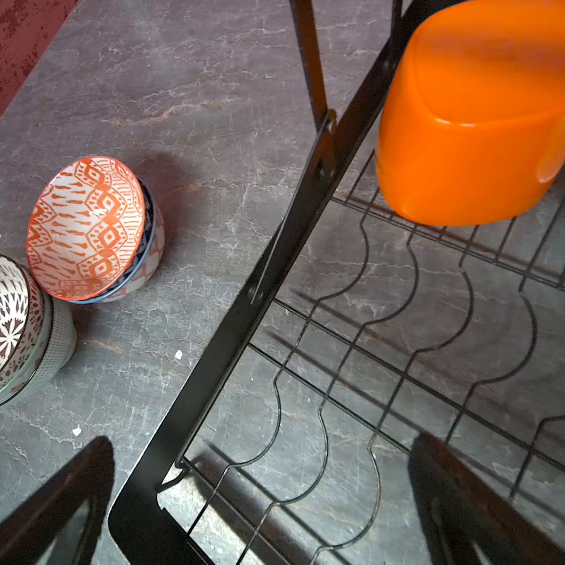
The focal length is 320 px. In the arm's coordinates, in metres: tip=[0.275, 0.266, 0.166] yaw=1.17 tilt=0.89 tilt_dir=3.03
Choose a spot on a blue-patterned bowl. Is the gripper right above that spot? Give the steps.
Blue-patterned bowl: pixel (146, 249)
Where the gripper would land: (323, 426)
Gap right in the image ≈ -0.122 m
Gap up in the image ≈ 0.123 m
Image right, in the arm's axes = (cos(yaw), sin(yaw)) = (cos(1.17), sin(1.17)) = (0.390, 0.921)
Image up, in the arm's axes = (-sin(yaw), cos(yaw)) = (-0.921, 0.390)
Move = gap right × image right + gap up × image up = -0.122 × (0.390, 0.921) + 0.123 × (-0.921, 0.390) = (-0.161, -0.064) m
New position = tip + move = (0.275, 0.266) + (-0.161, -0.064) = (0.114, 0.202) m
Length of the move = √((-0.161)² + (-0.064)²) = 0.173 m
Lined up (within 0.02 m)? 0.173 ≥ 0.02, so no
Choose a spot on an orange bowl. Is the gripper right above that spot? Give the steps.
Orange bowl: pixel (485, 112)
Where the gripper would land: (323, 426)
Gap right in the image ≈ 0.105 m
Gap up in the image ≈ 0.140 m
Image right, in the arm's axes = (cos(yaw), sin(yaw)) = (cos(1.17), sin(1.17)) = (0.390, 0.921)
Image up, in the arm's axes = (-sin(yaw), cos(yaw)) = (-0.921, 0.390)
Move = gap right × image right + gap up × image up = 0.105 × (0.390, 0.921) + 0.140 × (-0.921, 0.390) = (-0.088, 0.151) m
New position = tip + move = (0.275, 0.266) + (-0.088, 0.151) = (0.187, 0.417) m
Length of the move = √((-0.088)² + 0.151²) = 0.175 m
Lined up (within 0.02 m)? 0.175 ≥ 0.02, so no
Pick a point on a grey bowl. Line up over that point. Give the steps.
Grey bowl: pixel (58, 337)
Where the gripper would land: (323, 426)
Gap right in the image ≈ -0.206 m
Gap up in the image ≈ 0.065 m
Image right, in the arm's axes = (cos(yaw), sin(yaw)) = (cos(1.17), sin(1.17)) = (0.390, 0.921)
Image up, in the arm's axes = (-sin(yaw), cos(yaw)) = (-0.921, 0.390)
Move = gap right × image right + gap up × image up = -0.206 × (0.390, 0.921) + 0.065 × (-0.921, 0.390) = (-0.140, -0.164) m
New position = tip + move = (0.275, 0.266) + (-0.140, -0.164) = (0.135, 0.102) m
Length of the move = √((-0.140)² + (-0.164)²) = 0.216 m
Lined up before moving (within 0.02 m)? 0.216 ≥ 0.02, so no
